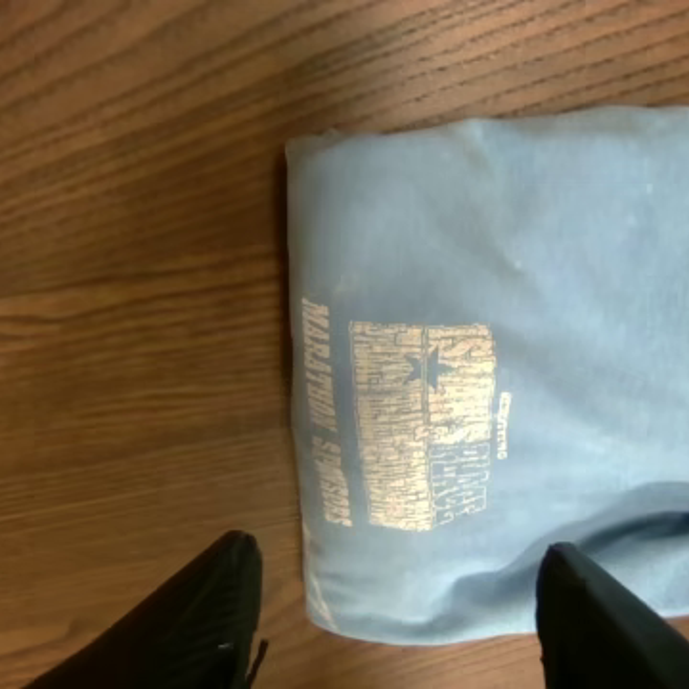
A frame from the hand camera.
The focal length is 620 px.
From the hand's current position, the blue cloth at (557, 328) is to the right.
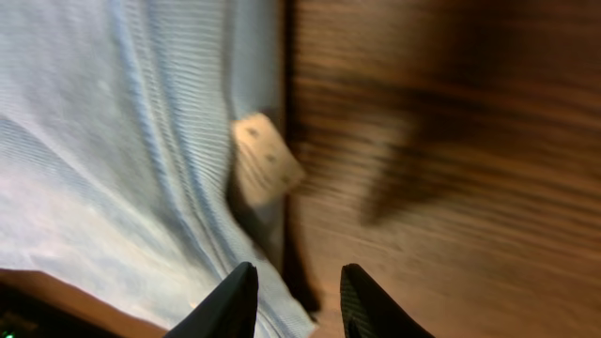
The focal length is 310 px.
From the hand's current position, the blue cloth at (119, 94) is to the left.
